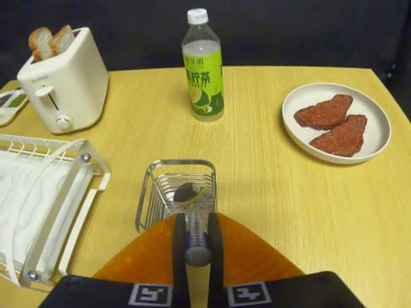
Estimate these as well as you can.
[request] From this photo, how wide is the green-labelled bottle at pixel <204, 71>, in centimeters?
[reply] 5.7
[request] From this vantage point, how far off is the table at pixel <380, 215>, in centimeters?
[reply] 25.4
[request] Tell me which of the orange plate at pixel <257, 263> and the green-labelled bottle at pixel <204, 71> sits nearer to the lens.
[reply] orange plate
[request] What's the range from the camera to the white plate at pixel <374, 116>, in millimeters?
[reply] 383
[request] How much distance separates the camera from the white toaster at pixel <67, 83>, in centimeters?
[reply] 39.1
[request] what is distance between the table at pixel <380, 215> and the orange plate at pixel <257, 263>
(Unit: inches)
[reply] 11.4
